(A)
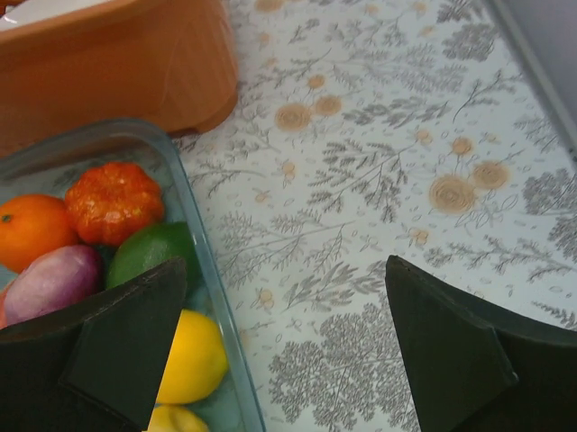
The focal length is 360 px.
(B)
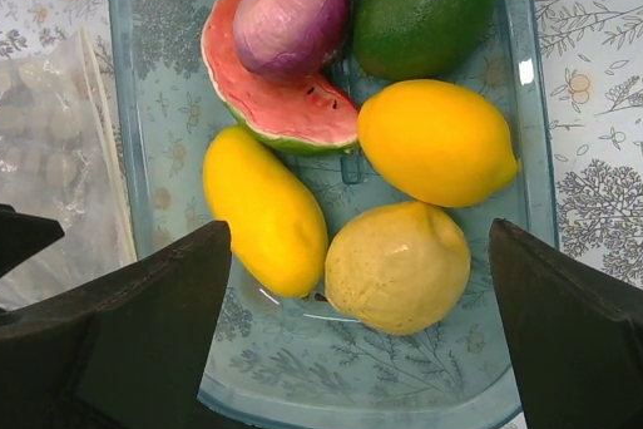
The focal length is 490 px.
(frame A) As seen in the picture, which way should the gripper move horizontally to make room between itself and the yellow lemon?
Right.
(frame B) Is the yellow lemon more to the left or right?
Right.
